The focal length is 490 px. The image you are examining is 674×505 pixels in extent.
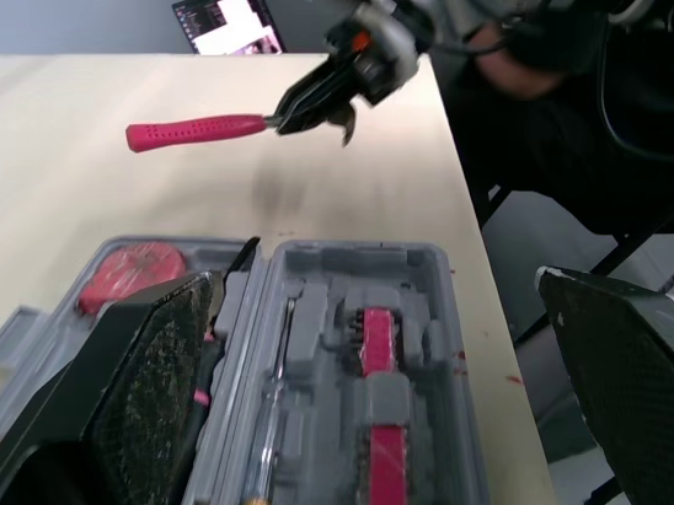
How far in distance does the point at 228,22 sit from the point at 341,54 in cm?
87.0

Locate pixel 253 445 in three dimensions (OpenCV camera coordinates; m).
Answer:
(-0.039, 0.092, 0.231)

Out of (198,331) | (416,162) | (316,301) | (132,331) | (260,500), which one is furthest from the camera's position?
(416,162)

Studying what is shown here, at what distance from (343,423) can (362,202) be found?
20.2cm

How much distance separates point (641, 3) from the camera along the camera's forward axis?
0.31 metres

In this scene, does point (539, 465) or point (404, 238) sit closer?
point (539, 465)

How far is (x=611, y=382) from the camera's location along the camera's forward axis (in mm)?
79

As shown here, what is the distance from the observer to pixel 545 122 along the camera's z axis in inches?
31.86

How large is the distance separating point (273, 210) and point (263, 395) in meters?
0.18

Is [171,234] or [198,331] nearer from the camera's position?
[198,331]

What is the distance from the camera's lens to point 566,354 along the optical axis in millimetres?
96

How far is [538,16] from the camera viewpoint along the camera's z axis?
33.4 centimetres

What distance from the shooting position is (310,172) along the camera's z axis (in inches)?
17.22

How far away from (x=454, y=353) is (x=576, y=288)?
176 millimetres

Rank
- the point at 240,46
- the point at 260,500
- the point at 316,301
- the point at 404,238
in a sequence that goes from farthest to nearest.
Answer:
the point at 240,46 > the point at 404,238 > the point at 316,301 > the point at 260,500

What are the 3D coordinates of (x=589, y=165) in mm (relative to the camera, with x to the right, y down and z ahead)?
(423, -146, 802)

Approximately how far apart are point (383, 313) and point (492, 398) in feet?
0.24

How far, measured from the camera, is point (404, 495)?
20.9 centimetres

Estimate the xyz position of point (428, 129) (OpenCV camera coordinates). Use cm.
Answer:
(9.6, -12.8, 50.0)

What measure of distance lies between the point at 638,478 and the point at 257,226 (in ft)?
1.08

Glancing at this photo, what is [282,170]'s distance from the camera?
443mm

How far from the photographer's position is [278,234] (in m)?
0.37

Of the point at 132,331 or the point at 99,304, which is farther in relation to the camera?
the point at 99,304
